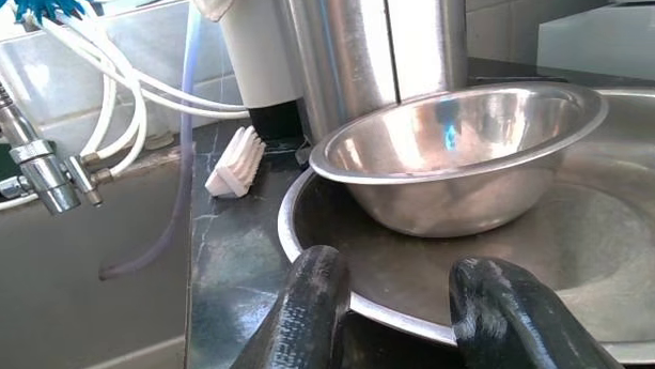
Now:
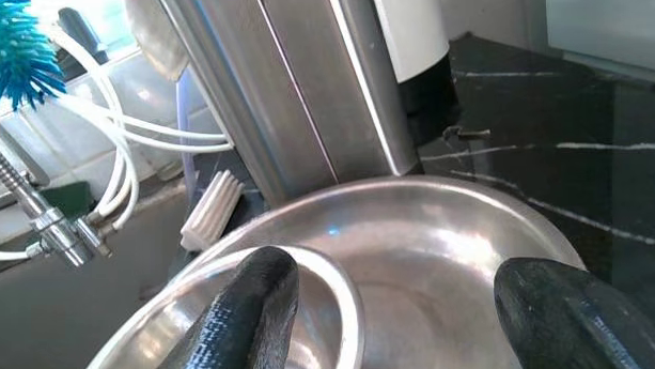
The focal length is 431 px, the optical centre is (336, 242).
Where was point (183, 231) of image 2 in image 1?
[217, 168]
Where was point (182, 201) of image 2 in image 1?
[172, 169]
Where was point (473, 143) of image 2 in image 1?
hidden
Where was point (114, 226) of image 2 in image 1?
[112, 172]
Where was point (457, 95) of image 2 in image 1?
hidden
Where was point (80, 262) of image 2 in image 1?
[64, 207]
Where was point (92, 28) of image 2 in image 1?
out of view
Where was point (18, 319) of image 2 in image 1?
out of view
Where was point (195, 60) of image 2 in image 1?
out of view
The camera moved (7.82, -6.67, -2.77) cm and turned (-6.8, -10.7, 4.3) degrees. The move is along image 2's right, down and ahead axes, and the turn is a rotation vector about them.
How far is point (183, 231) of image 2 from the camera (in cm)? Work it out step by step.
In image 1: (217, 168)
Lens distortion: small
Without the rotation = (217, 168) rotated by (6.8, 10.7, -4.3) degrees = (291, 124)
Disparity in x = 291 - 183 = 108 px
Pixels from centre = 291 - 336 = -45 px
Depth = (focal length * move right - pixels from centre * move ahead) / disparity = (431 * 7.82 - (-45) * (-2.77)) / 108 = (3370.42 - 124.65) / 108 = 3245.77 / 108 = 30.1 cm
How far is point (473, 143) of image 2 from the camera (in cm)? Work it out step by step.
In image 1: hidden, so can't triangulate
Depth: about 29.3 cm
